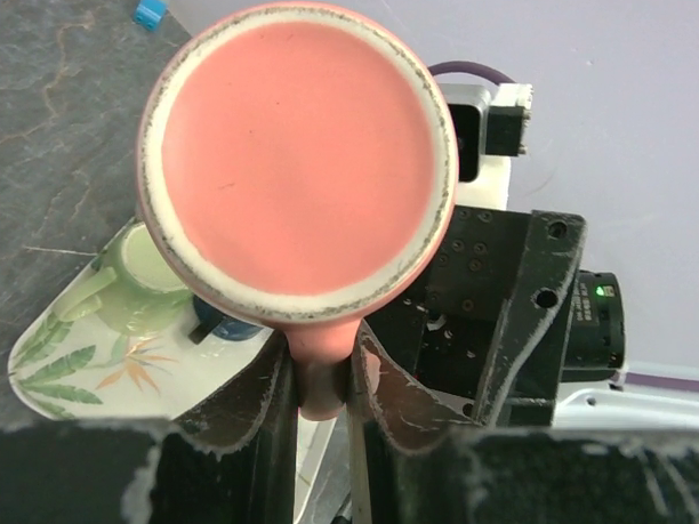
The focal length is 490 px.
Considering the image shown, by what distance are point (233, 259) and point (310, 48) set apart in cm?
4.0

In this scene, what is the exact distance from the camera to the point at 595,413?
0.319 metres

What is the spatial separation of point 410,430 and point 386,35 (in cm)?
6.7

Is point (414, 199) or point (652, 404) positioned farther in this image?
point (652, 404)

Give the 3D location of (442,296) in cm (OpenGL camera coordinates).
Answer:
(4.1, -1.5, -22.1)

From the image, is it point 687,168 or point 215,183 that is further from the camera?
point 687,168

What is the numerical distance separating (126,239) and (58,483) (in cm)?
42.4

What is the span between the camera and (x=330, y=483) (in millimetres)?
533

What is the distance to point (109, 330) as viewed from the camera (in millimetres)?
459

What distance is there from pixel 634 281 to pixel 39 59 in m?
0.773

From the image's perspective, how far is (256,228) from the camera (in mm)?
88

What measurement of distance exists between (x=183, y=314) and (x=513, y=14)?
19.49 inches

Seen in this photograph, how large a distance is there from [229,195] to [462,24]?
0.597m

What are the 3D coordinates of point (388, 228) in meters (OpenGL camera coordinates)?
(0.007, 0.006, -0.089)

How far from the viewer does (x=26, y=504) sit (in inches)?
1.18

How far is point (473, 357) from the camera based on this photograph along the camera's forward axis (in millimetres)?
214

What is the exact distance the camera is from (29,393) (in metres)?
0.396

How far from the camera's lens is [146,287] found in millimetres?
408

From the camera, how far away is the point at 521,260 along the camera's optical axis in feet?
0.639

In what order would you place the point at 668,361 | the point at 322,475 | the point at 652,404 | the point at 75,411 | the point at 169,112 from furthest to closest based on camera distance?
the point at 668,361 → the point at 322,475 → the point at 75,411 → the point at 652,404 → the point at 169,112

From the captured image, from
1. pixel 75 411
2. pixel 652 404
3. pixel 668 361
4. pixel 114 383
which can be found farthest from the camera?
pixel 668 361

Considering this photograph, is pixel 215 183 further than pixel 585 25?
No

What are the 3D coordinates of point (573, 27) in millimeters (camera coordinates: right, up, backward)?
(244, 255, -548)
